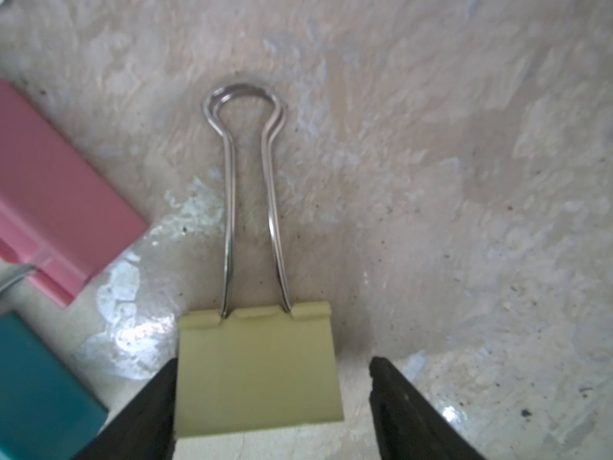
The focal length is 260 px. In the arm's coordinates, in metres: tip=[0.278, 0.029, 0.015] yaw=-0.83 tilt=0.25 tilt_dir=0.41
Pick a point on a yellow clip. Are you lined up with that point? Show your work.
Yellow clip: pixel (257, 382)
Spot straight below the gripper: (281, 375)
Error right in the picture ≈ -0.009 m
Error up in the picture ≈ 0.010 m, after correcting for the viewing angle (in raw pixels, the point is below the landing spot)
Picture right, in the arm's axes = (cos(yaw), sin(yaw)) = (cos(-0.83), sin(-0.83)) = (0.675, -0.738)
Picture up, in the arm's axes = (-sin(yaw), cos(yaw)) = (0.738, 0.675)
Move = error right × picture right + error up × picture up = -0.009 × (0.675, -0.738) + 0.010 × (0.738, 0.675) = (0.001, 0.013) m
New position = tip + move = (0.278, 0.029) + (0.001, 0.013) = (0.279, 0.042) m
Length of the move = √(0.001² + 0.013²) = 0.013 m
Lined up (within 0.02 m)? 0.013 < 0.02, so yes
